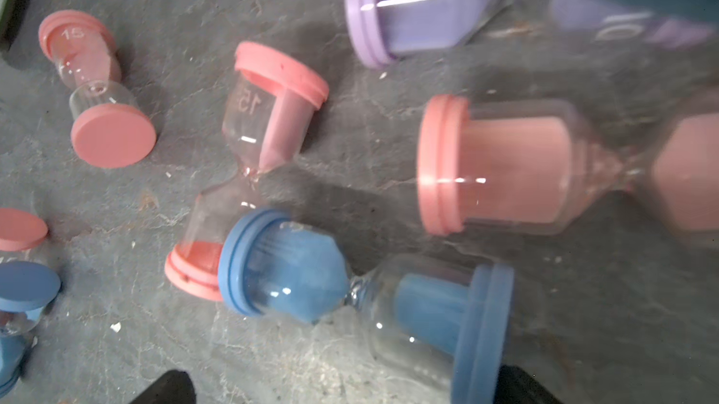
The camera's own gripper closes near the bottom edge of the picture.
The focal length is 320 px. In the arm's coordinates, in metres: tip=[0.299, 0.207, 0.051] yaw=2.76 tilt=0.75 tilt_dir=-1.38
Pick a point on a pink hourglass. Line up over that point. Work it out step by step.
Pink hourglass: at (255, 151)
Where the gripper would land: (374, 361)
Offset right in the picture ≈ -0.049 m
Offset up in the picture ≈ 0.075 m
Picture right, in the arm's axes = (cos(yaw), sin(yaw)) = (cos(2.76), sin(2.76)) = (-0.928, 0.372)
Picture up, in the arm's axes = (-sin(yaw), cos(yaw)) = (-0.372, -0.928)
Move = offset right × picture right + offset up × picture up = -0.049 × (-0.928, 0.372) + 0.075 × (-0.372, -0.928) = (0.018, -0.088) m
Target = tip + move = (0.299, 0.207) + (0.018, -0.088) = (0.317, 0.119) m
Length of the move = √(0.018² + (-0.088)²) = 0.090 m
Lined up before the move (within 0.02 m)? 0.090 ≥ 0.02, so no
